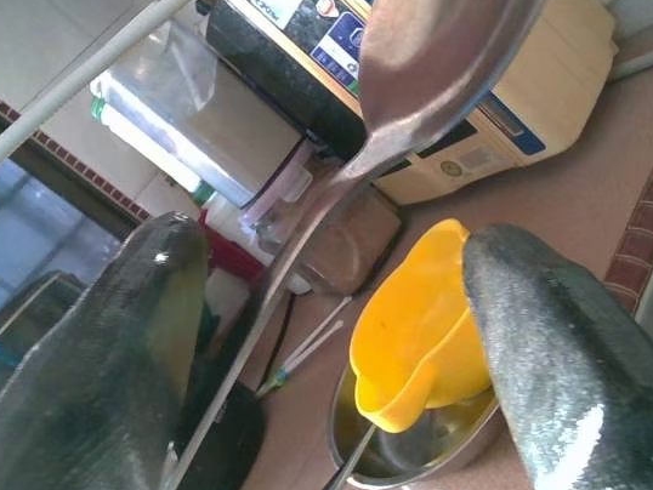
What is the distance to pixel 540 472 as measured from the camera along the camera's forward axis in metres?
0.075

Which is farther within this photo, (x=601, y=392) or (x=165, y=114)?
(x=165, y=114)

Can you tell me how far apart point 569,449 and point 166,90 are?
48.3 cm

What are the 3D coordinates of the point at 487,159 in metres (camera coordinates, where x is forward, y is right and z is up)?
(0.371, 0.122, 0.066)

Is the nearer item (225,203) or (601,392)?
(601,392)

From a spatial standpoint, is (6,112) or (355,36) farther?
(6,112)

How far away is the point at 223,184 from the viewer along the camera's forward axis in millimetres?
510

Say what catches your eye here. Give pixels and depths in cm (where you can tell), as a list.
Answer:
- small metal bowl [410,454]: 27.3 cm
- spoon [436,47]

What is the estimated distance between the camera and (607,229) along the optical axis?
0.284 metres

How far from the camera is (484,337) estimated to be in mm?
93

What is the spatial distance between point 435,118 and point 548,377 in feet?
0.150

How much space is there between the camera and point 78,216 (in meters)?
0.995

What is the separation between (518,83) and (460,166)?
0.299ft

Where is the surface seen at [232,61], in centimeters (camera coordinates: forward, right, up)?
(47.6, -9.5, 18.5)

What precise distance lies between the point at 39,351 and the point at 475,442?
0.217 meters

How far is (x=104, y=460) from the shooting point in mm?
60

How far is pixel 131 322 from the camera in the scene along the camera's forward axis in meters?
0.067

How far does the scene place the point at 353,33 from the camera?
0.338 meters
